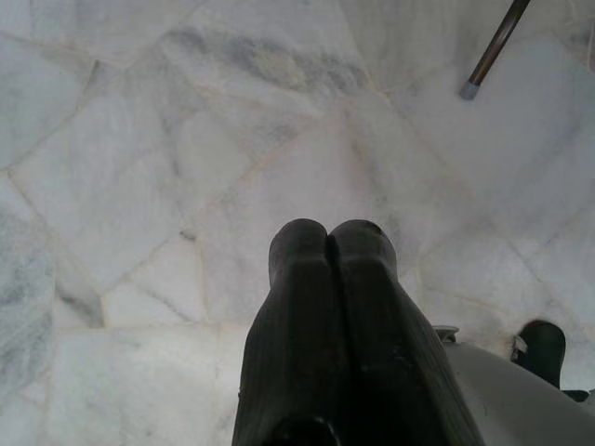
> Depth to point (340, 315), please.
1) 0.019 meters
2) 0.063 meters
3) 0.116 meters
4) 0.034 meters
2) 0.063 meters
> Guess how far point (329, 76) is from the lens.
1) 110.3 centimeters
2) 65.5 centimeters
2) 65.5 centimeters
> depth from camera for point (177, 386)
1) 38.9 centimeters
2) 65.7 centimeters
2) 65.7 centimeters
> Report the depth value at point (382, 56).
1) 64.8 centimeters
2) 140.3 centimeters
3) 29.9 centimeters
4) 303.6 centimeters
1) 64.8 centimeters
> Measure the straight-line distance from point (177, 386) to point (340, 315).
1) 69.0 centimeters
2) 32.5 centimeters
1) 69.0 centimeters
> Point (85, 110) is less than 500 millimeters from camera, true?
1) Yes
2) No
2) No
